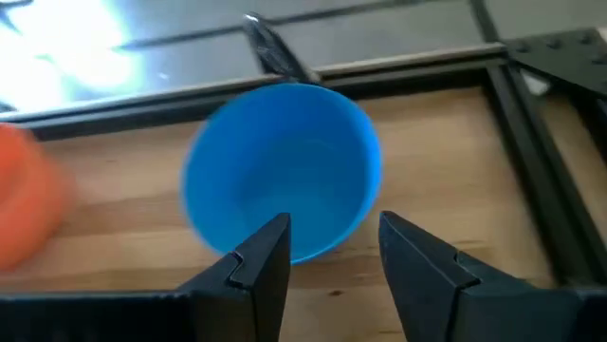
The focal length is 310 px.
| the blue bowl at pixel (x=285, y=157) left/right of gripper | Left. |
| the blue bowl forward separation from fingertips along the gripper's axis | 0.108 m. |
